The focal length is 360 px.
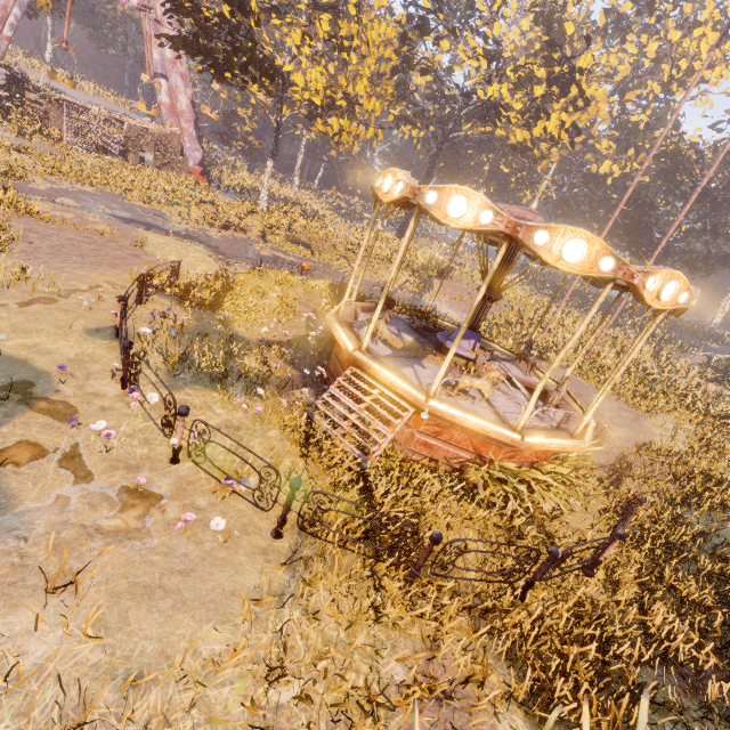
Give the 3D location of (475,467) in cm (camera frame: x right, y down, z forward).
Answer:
(242, 224, 802)

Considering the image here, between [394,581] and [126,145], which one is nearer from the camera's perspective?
[394,581]

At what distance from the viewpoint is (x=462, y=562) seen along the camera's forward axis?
632 cm

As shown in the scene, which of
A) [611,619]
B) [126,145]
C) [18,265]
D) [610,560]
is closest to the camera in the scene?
[611,619]

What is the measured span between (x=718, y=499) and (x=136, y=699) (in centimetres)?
1293

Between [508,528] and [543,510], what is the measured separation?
4.37ft

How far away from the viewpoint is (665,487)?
32.9 ft

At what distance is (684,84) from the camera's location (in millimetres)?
41500

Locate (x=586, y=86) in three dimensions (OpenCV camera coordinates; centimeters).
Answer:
(1791, -2252, 2947)

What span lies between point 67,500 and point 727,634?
1065 cm

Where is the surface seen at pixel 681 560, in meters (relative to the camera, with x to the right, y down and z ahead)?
(6.81, 4.21, 7.85)

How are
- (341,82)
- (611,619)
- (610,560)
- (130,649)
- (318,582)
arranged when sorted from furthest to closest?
1. (341,82)
2. (610,560)
3. (611,619)
4. (318,582)
5. (130,649)

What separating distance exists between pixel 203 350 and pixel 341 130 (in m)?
21.0

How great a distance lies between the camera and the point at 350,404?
776 cm

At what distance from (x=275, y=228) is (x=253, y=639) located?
25498 mm

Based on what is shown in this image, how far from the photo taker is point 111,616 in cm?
369

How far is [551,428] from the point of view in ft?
28.5

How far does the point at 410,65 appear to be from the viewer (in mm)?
30312

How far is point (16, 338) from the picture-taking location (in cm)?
685

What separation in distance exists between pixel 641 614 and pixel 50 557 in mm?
8813

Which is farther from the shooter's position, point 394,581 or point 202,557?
point 394,581

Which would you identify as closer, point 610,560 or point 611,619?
point 611,619

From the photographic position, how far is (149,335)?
848 cm
